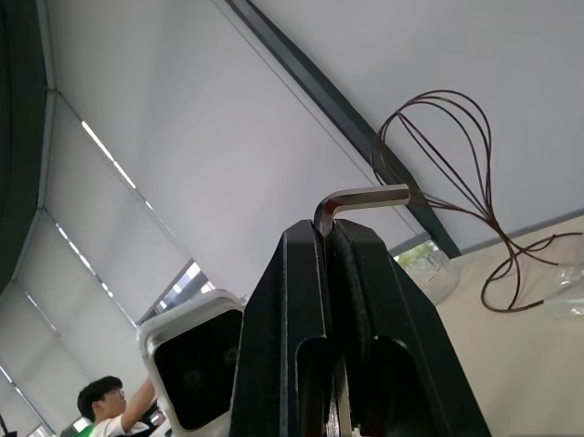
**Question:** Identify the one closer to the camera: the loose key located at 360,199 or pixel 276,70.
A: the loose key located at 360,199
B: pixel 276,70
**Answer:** A

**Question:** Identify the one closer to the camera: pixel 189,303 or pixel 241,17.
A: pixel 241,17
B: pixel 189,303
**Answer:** B

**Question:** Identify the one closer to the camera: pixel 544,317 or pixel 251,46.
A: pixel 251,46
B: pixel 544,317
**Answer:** B

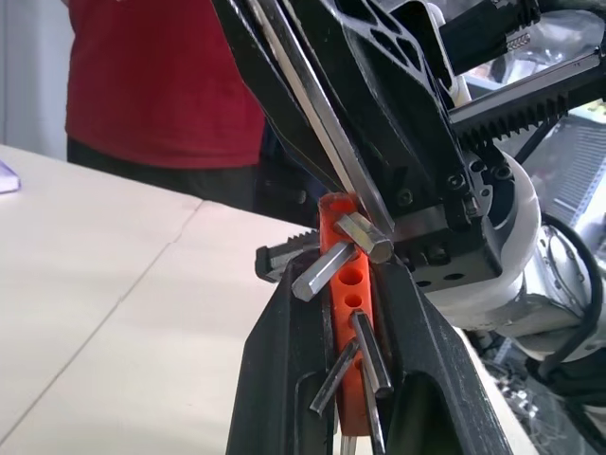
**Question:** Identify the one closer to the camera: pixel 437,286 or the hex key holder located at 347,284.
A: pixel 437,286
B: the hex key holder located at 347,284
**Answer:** B

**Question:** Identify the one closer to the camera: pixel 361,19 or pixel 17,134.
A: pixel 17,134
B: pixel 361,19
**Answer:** B

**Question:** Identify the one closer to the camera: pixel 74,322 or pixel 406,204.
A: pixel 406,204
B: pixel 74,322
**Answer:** A

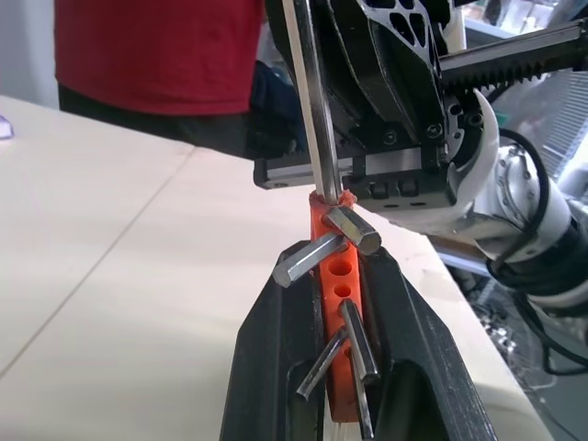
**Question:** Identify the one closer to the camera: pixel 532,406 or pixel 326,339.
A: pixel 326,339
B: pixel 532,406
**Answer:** A

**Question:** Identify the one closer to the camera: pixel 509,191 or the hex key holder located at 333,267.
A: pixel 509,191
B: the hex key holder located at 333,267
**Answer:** B

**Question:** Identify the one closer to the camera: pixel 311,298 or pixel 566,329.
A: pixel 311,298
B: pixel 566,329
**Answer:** A

